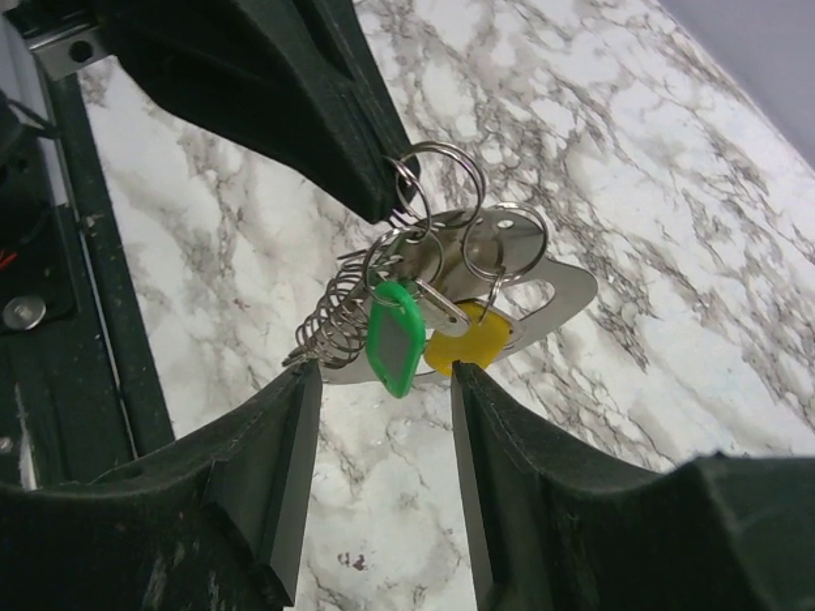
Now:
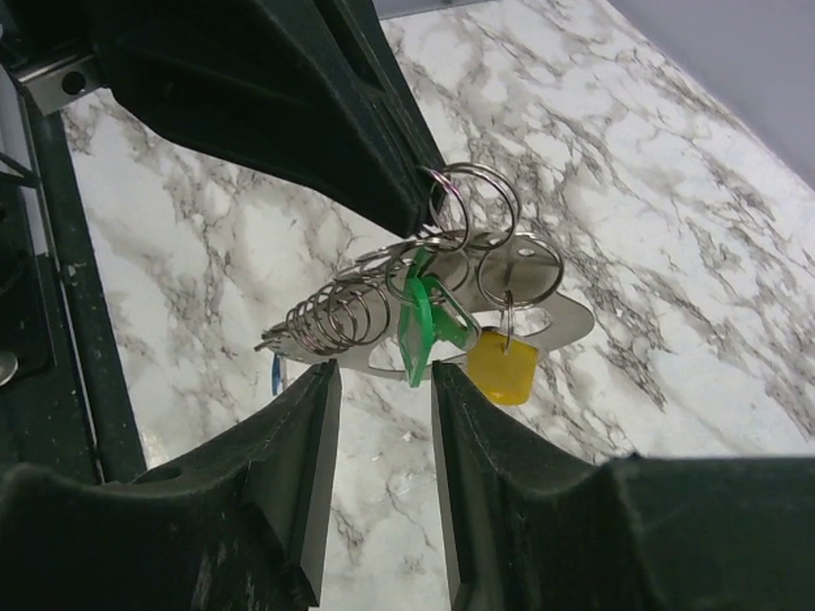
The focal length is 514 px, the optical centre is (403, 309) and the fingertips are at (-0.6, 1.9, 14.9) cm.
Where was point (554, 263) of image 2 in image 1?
[537, 232]
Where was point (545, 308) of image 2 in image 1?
[543, 279]
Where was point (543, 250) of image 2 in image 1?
[526, 220]
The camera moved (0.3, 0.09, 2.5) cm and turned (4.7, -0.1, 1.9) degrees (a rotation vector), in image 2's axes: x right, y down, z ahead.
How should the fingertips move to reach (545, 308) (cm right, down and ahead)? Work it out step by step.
Match in image 1: (543, 279)
Lens distortion: small
With the camera's turn undone = (543, 279) rotated by (-4.7, 0.1, -1.9) degrees = (543, 317)
Parallax in y = 317 - 308 = 9 px, too small to triangulate
Depth by eye ≈ 15.7 cm
Right of the camera = (x - centre x) × depth / focal length = (545 - 403) × 15.7 / 514 = 4.3 cm
Down from the camera = (y - centre y) × depth / focal length = (308 - 309) × 15.7 / 514 = 0.0 cm
From the fingertips = (right, down, depth) - fingertips = (4.3, 0.0, 15.7) - (-0.6, 1.9, 14.9) = (4.9, -1.9, 0.8) cm
Would the fingertips close on that exact spot? no
